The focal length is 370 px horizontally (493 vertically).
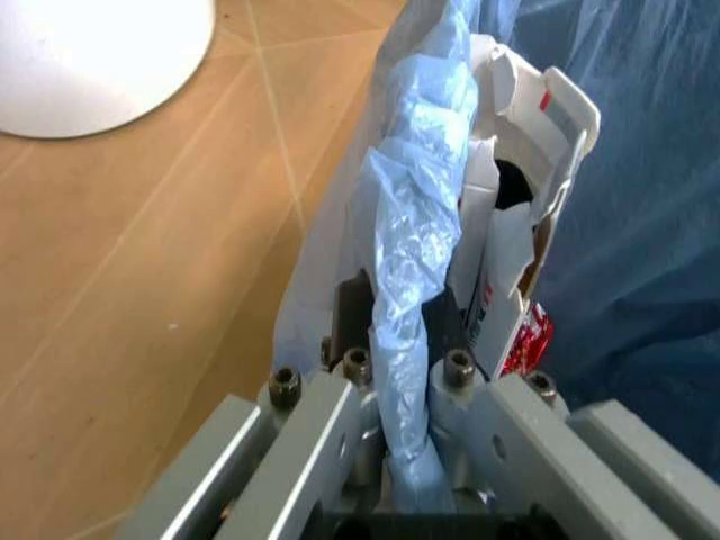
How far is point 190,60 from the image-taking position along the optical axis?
0.453 meters

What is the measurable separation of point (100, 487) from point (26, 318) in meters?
0.150

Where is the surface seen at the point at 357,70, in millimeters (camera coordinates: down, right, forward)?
(-224, -2, 536)

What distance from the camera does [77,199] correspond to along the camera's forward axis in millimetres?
401

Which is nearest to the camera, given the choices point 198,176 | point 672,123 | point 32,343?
point 672,123

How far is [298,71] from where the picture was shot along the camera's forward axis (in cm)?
51.7

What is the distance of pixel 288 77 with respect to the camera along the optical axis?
1.674 ft

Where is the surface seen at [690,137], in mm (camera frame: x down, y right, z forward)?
(-44, 145, 158)

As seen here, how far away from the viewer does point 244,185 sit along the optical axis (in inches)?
17.40

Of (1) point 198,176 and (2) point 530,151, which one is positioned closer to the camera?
(2) point 530,151

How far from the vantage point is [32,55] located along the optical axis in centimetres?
34.7

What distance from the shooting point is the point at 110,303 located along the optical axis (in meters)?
0.371

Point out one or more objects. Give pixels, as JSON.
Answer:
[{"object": "light-blue liner", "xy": [417, 281]}, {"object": "red wrapper", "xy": [528, 339]}, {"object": "white carton", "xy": [529, 169]}]

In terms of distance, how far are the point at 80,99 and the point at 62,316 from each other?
17.7cm

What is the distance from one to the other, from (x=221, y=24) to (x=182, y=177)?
20.5 centimetres

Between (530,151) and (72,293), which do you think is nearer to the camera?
(530,151)

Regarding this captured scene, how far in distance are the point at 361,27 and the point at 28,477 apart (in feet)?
1.877

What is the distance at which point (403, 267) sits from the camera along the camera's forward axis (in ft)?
0.309
